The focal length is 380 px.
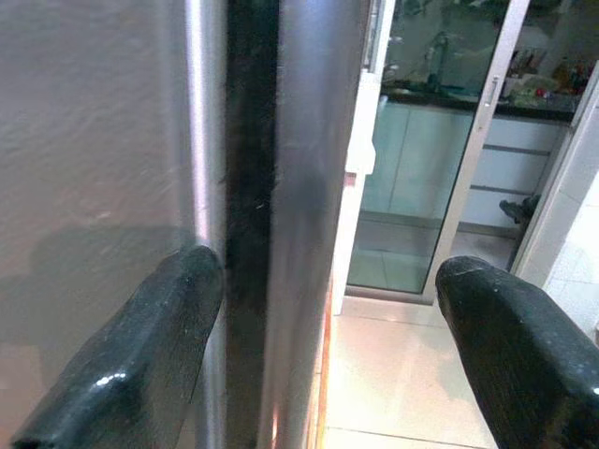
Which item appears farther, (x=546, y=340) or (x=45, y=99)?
(x=45, y=99)

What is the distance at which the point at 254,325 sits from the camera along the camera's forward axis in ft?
0.392

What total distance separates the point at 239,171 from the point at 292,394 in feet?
0.299

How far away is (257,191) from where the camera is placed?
0.327ft

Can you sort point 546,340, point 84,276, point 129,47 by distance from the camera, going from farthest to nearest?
point 84,276 → point 129,47 → point 546,340

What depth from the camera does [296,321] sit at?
12.4cm

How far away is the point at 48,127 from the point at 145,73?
0.028 metres

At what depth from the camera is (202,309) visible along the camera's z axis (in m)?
0.088

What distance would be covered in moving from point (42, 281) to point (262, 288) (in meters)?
0.064

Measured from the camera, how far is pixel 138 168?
97 millimetres

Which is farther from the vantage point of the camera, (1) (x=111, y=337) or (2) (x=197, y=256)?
(2) (x=197, y=256)

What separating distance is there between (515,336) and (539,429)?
1.5cm

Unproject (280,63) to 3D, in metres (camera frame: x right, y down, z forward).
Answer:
(-0.005, -0.037, 0.087)

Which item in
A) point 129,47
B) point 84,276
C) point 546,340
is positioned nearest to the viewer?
point 546,340

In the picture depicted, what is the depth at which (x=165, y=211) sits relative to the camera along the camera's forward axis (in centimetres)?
10.1

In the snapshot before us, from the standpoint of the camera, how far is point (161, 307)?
69mm

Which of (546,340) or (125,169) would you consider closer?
(546,340)

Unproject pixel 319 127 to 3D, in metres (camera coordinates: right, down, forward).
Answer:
(0.005, -0.025, 0.098)

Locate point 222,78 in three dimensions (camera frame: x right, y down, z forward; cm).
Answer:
(-1.8, -3.4, 8.8)

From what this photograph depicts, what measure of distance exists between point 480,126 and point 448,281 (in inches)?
45.17

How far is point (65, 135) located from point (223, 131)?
0.126ft

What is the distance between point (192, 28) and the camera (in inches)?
3.27

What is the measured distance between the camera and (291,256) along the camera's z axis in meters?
0.111
